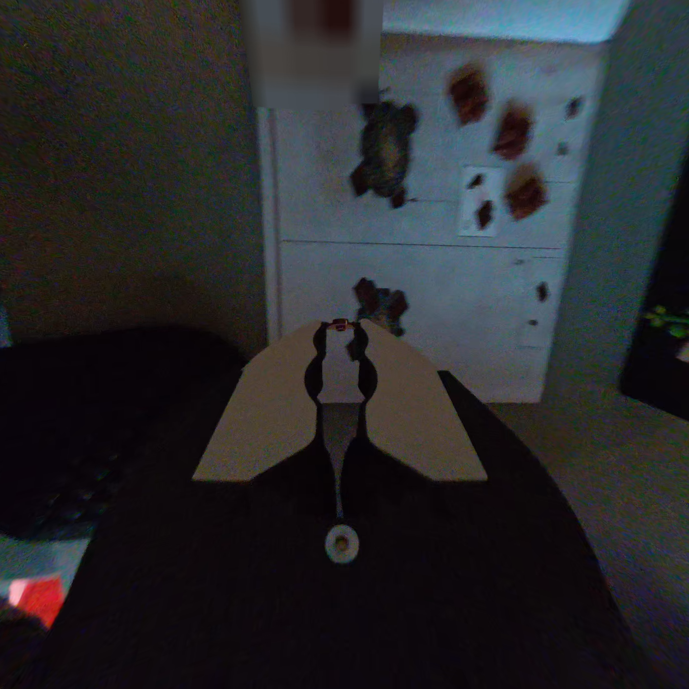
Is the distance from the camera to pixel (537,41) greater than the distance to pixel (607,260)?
No.

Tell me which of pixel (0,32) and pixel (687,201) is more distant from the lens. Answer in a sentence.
I'd go with pixel (687,201).

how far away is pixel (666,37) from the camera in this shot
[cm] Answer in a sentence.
Its depth is about 14.9cm.

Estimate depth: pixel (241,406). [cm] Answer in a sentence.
I'd say 8.1cm.

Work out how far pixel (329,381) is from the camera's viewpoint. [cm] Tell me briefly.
18.2cm from the camera.

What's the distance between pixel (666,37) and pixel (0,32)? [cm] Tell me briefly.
32.9cm

